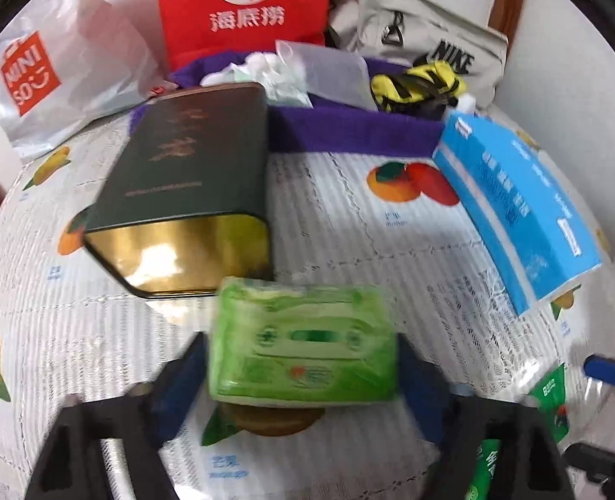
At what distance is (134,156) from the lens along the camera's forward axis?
9.5 centimetres

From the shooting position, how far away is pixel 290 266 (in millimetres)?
142

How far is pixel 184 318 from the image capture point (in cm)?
12.0

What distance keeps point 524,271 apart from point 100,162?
0.36m

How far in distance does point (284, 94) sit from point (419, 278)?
0.569 feet

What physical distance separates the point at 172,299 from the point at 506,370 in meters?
0.20

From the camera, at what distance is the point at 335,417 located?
98mm

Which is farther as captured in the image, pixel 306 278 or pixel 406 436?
pixel 306 278

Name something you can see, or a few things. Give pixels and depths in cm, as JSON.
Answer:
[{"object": "dark tin", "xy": [184, 257], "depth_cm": 9.7}, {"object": "green tissue pack", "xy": [305, 345], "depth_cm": 8.7}]

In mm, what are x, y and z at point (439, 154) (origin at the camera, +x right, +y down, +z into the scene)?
(117, -86, 202)

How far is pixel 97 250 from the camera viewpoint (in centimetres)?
8.2

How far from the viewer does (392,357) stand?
0.09 meters

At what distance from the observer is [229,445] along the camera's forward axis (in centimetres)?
8.7

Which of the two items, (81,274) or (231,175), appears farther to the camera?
(81,274)

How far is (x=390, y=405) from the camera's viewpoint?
0.10 meters

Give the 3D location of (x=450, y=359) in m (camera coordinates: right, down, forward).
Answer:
(0.077, 0.057, 0.116)

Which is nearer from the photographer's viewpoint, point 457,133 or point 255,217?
point 255,217

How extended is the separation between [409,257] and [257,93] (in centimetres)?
13.5
